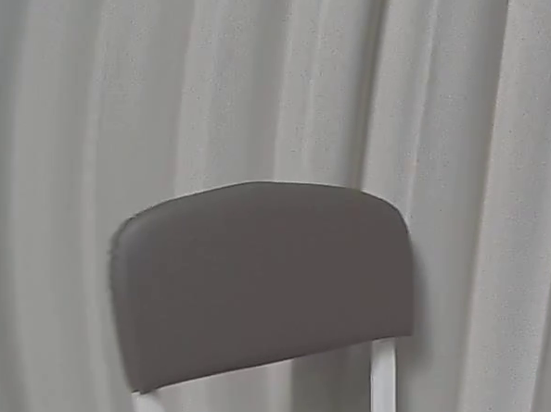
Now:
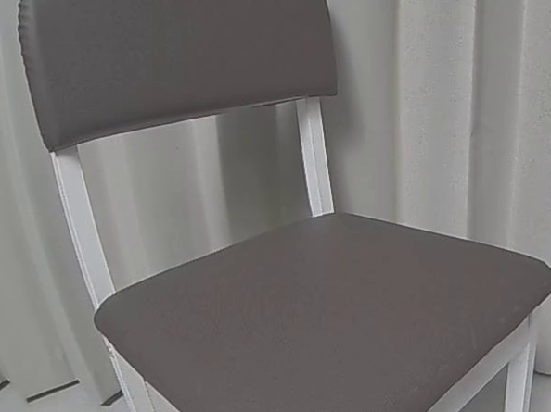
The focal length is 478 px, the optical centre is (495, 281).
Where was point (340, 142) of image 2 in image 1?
[409, 368]
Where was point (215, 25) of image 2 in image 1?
[300, 276]
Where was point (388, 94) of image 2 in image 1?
[460, 318]
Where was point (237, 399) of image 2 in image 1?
out of view
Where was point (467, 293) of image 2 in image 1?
out of view
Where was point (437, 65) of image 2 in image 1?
[510, 297]
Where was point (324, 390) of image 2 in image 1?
out of view
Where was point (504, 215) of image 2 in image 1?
out of view
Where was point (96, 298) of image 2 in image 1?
out of view
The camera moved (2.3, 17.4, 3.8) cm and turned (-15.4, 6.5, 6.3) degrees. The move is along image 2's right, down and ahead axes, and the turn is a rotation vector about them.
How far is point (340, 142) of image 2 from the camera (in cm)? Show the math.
Match in image 1: (409, 368)
Lens distortion: too large to triangulate
Depth ≈ 73.7 cm
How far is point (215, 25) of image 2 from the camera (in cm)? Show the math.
Match in image 1: (300, 276)
Lens distortion: too large to triangulate
Depth ≈ 45.6 cm
